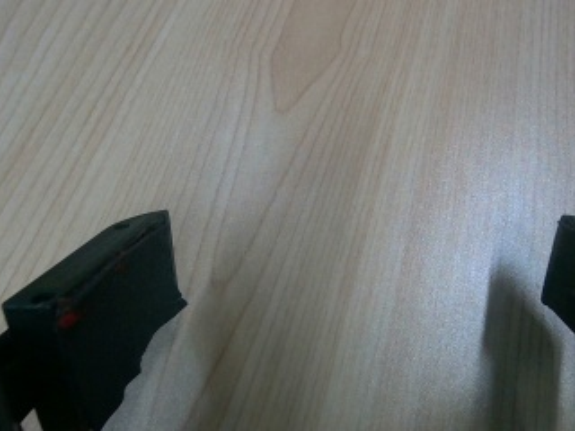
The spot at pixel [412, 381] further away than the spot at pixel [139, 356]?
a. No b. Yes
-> b
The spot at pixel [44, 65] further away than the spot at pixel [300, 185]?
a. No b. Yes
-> b
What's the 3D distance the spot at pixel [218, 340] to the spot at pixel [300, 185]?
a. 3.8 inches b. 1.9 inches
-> b
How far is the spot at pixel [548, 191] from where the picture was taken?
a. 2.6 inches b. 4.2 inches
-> b
